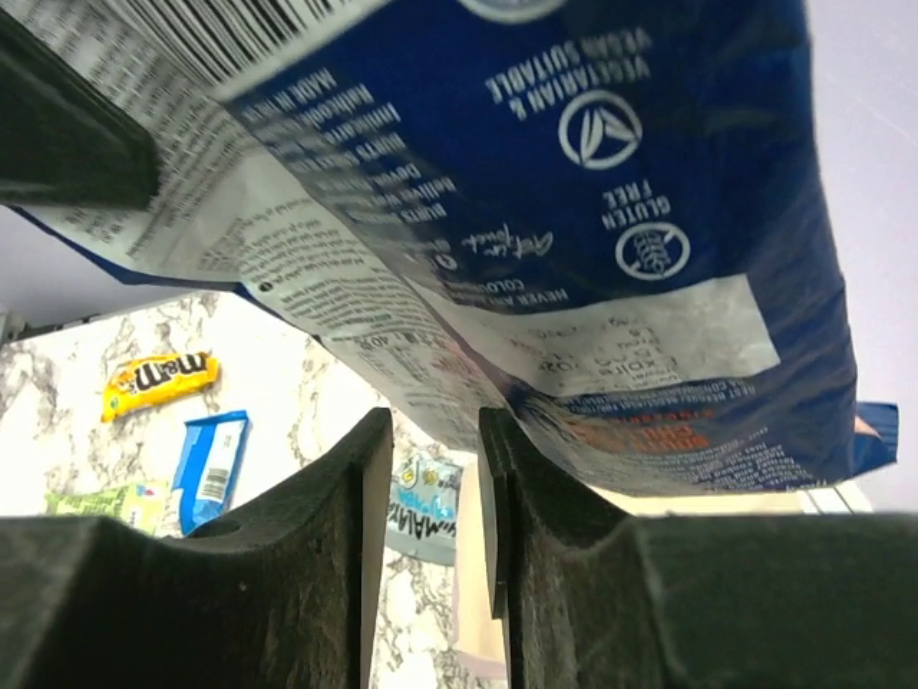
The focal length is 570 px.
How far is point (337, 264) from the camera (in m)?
0.116
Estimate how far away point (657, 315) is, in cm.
9.5
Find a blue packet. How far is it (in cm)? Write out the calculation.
Location: (215, 438)
Edge pixels: (179, 466), (236, 477)
Apparent span = sqrt((236 - 179)^2 + (477 - 466)^2) = 58 px
Real span ≈ 4.9 cm
Distance from the camera = focal length * real span / apparent span = 570 * 4.9 / 58 = 48.2 cm
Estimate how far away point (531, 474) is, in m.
0.095
